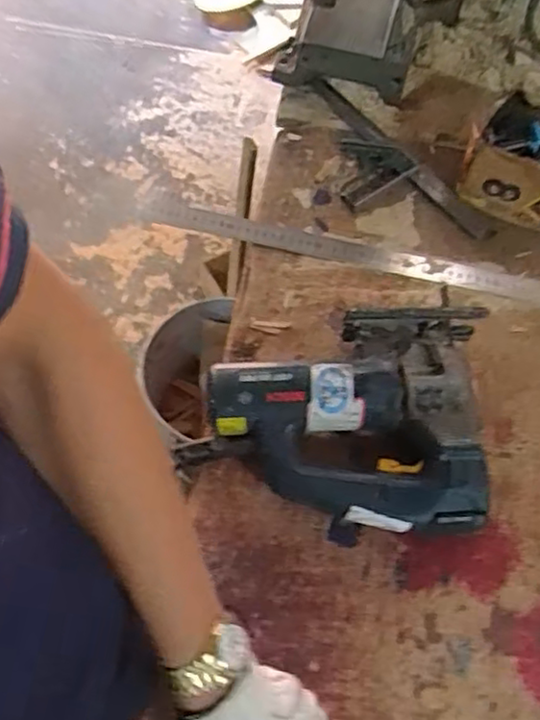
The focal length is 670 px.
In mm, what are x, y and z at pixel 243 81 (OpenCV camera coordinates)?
(-68, -710, 1728)

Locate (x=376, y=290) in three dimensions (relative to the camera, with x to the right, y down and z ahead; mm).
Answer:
(109, -71, 696)

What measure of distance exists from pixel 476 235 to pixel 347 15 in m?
0.301

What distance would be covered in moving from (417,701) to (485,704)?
5.5 cm

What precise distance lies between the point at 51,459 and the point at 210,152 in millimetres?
1383

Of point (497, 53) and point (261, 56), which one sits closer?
point (497, 53)

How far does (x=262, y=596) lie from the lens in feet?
1.839

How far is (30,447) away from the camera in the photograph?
14.33 inches

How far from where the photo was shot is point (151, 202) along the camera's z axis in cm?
158.3

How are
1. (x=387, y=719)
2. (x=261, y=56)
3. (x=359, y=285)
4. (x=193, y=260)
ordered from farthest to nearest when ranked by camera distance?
(x=261, y=56) → (x=193, y=260) → (x=359, y=285) → (x=387, y=719)

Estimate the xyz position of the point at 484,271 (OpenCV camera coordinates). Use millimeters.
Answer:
(222, -91, 703)

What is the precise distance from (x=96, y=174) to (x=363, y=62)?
103.1 centimetres

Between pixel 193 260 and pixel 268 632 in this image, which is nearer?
pixel 268 632

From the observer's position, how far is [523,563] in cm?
58.2

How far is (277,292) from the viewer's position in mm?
690

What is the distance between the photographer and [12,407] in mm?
353

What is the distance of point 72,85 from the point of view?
1.755 m

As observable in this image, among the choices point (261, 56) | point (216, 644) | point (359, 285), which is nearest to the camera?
point (216, 644)

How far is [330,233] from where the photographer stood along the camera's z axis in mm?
721

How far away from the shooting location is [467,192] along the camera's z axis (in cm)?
72.9

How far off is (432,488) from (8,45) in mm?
1741

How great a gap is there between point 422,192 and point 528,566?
400 mm

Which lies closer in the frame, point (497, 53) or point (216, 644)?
point (216, 644)
